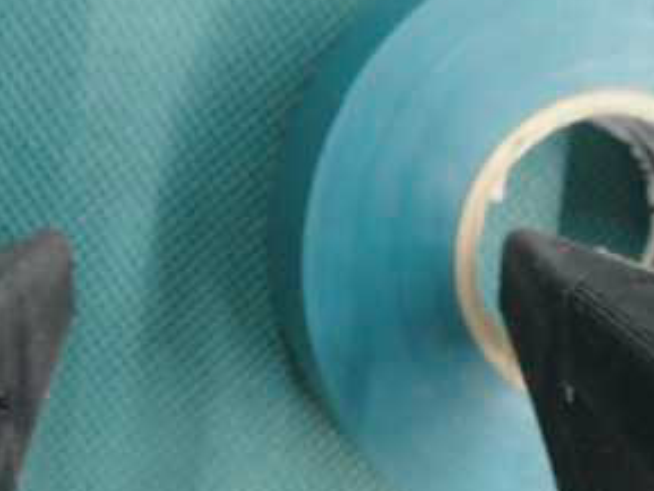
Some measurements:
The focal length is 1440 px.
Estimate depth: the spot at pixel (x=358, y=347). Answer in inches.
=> 6.3
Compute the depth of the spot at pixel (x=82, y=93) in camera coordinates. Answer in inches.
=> 6.5
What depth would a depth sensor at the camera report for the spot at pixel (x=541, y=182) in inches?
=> 7.3
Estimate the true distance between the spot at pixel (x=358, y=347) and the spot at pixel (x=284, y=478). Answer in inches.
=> 1.1
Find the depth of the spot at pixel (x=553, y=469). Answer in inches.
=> 6.1
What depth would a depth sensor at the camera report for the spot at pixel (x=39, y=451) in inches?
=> 6.7
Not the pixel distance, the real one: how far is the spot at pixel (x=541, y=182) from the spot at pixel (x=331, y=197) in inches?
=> 1.5
